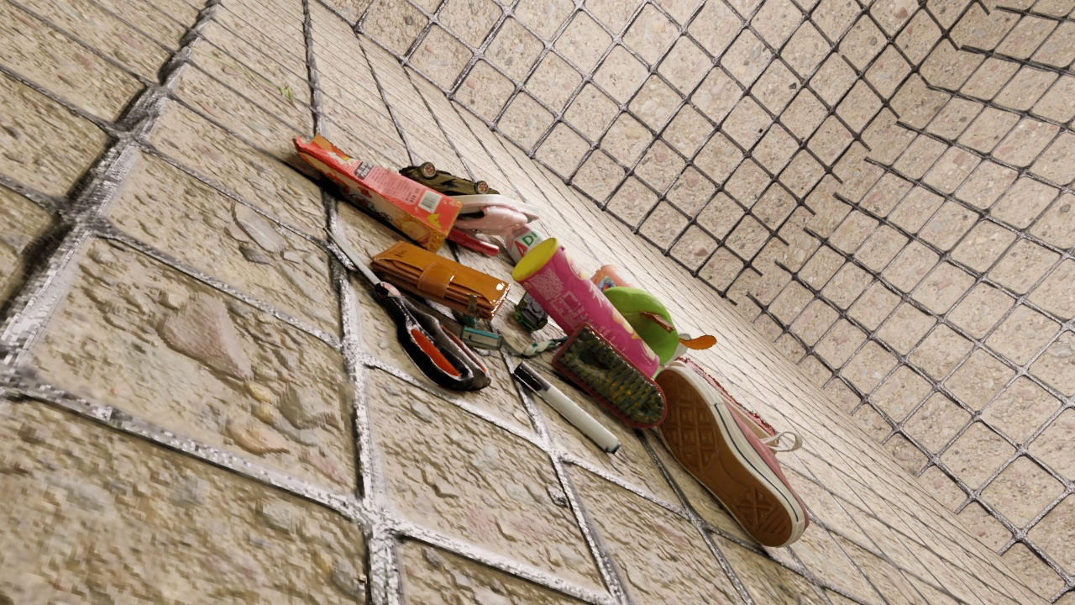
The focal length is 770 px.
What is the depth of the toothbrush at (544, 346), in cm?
93.0
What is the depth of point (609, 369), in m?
0.87
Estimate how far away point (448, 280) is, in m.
0.77
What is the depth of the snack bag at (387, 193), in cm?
93.2
